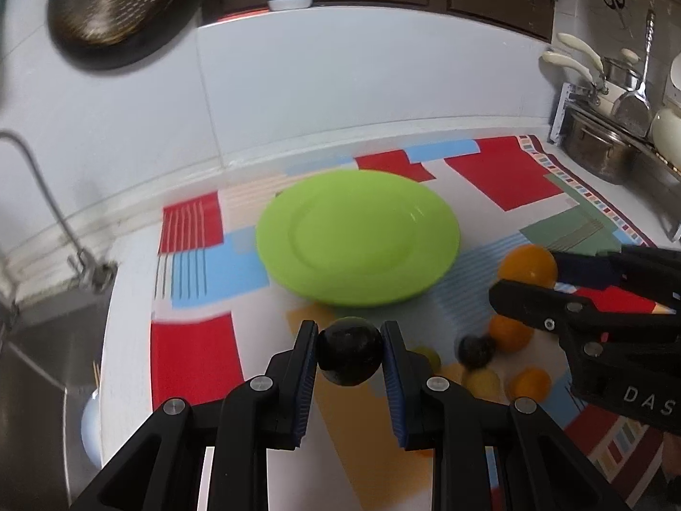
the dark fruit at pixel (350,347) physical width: 2.7 cm
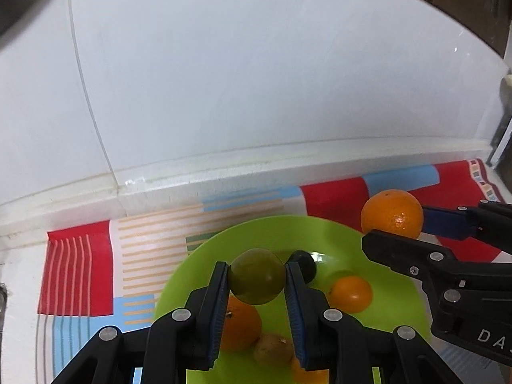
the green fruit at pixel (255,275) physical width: 2.7 cm
